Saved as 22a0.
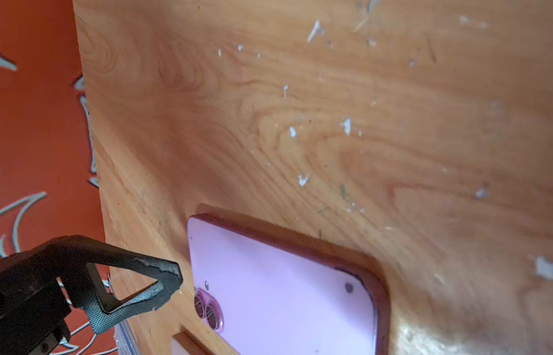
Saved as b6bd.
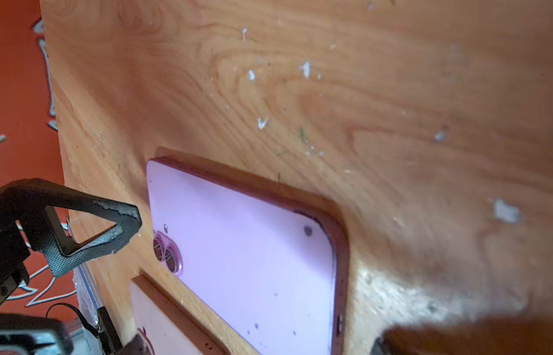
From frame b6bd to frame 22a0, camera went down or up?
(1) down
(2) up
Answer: 2
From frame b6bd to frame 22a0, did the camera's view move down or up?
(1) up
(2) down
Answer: 1
